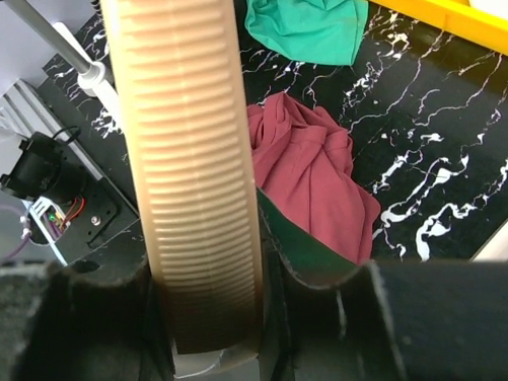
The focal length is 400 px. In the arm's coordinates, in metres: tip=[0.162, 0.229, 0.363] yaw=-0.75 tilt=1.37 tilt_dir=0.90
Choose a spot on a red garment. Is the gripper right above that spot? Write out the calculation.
Red garment: at (300, 147)
Spot straight below the gripper: (337, 297)
Gap right in the image ~ -0.011 m
Gap up in the image ~ 0.157 m
Image right, in the arm's axes = (cos(yaw), sin(yaw)) = (cos(-0.75), sin(-0.75)) = (0.732, -0.682)
Image up, in the arm's axes = (-sin(yaw), cos(yaw)) = (0.682, 0.732)
Move = gap right * image right + gap up * image up = -0.011 * (0.732, -0.682) + 0.157 * (0.682, 0.732) = (0.099, 0.122) m
Goal = tip + move = (0.162, 0.229) + (0.099, 0.122) = (0.261, 0.351) m
Distance to move = sqrt(0.099**2 + 0.122**2) = 0.157 m
Lined up (within 0.02 m)? 0.157 >= 0.02, so no
